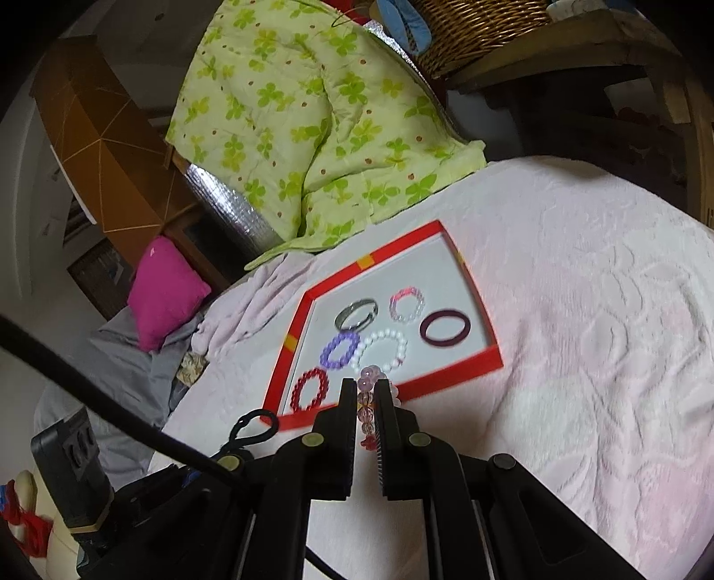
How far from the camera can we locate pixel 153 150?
0.842 meters

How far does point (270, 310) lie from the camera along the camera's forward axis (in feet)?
2.154

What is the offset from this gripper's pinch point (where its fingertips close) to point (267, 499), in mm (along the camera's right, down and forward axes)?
(-24, 8, -76)

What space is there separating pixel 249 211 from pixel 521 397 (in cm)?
113.1

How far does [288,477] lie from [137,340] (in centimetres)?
114.9

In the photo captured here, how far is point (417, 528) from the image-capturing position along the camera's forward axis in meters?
0.146

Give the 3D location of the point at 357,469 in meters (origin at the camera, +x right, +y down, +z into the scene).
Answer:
(-0.004, 0.133, 0.210)

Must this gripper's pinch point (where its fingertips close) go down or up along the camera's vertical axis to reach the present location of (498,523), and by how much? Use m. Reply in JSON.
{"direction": "down", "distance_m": 0.017}

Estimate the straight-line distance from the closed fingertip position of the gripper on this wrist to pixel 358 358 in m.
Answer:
0.179

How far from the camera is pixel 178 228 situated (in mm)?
883

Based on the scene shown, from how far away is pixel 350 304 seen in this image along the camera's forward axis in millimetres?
406

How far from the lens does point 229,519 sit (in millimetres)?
48

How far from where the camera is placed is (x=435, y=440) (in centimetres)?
7.7

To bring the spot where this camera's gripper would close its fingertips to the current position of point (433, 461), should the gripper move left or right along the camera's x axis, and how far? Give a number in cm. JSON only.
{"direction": "right", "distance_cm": 1.9}

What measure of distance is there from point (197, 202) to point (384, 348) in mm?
1161

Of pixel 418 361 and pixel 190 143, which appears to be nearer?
pixel 418 361

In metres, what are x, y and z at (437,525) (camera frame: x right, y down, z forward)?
(0.017, 0.047, 0.047)

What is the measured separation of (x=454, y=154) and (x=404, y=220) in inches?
9.98

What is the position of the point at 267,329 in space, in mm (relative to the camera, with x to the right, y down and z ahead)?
(-206, 33, 578)

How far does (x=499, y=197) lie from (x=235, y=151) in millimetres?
915

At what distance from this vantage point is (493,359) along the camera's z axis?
0.196 metres

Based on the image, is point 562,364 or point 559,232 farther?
point 559,232

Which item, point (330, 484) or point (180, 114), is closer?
point (330, 484)

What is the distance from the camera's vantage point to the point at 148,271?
31.63 inches

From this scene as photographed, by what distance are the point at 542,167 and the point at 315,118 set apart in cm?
69.8

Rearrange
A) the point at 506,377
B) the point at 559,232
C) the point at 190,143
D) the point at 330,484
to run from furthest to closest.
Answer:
the point at 190,143 > the point at 559,232 > the point at 506,377 > the point at 330,484

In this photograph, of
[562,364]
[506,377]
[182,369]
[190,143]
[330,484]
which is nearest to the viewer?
[330,484]
